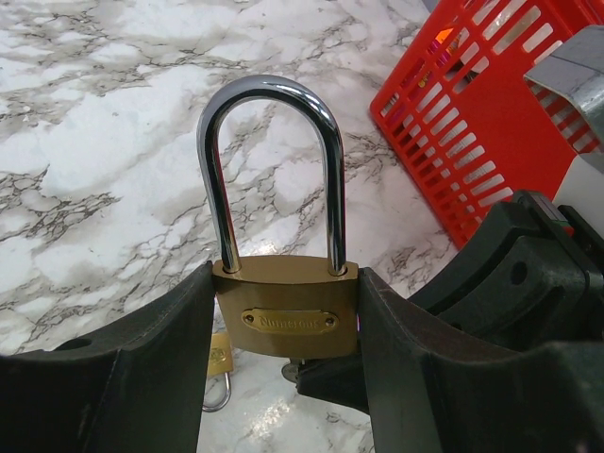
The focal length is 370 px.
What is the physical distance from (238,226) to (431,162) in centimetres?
22.8

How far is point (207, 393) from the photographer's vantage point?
0.287 meters

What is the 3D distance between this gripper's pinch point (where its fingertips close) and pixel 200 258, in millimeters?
189

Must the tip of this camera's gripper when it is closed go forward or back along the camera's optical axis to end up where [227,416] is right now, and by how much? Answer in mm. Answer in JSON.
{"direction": "forward", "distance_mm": 138}

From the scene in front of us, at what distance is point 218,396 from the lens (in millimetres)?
289

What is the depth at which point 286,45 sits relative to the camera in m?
0.442

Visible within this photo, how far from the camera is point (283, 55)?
43.5 cm

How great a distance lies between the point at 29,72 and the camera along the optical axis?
309 millimetres

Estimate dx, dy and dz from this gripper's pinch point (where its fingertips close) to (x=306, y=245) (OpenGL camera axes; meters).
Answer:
(0.008, 0.004, -0.216)

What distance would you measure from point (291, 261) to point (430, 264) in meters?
0.320

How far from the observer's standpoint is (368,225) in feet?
1.332

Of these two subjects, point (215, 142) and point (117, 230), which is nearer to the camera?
point (215, 142)

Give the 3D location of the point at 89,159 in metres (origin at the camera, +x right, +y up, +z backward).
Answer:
(-0.180, 0.059, -0.306)

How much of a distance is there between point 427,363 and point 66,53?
0.397 metres

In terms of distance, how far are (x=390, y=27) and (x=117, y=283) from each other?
50.5 centimetres

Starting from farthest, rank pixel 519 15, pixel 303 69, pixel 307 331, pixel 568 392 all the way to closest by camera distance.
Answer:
pixel 303 69 > pixel 519 15 > pixel 307 331 > pixel 568 392

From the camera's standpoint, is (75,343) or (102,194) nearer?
(75,343)

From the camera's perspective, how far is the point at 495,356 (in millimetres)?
69

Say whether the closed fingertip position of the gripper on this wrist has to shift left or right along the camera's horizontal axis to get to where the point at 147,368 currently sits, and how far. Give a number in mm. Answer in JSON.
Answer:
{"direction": "left", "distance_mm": 27}

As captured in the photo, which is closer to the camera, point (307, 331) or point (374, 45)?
point (307, 331)

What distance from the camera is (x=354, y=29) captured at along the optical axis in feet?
1.655

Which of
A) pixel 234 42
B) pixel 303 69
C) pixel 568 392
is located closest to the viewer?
pixel 568 392

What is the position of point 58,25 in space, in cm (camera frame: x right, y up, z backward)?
(-22.4, 18.6, -33.2)

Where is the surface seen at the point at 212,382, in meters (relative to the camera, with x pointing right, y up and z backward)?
(-0.073, -0.120, -0.291)

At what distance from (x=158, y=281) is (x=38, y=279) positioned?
0.268 ft

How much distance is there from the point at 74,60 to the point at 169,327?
343 millimetres

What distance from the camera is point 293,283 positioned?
133mm
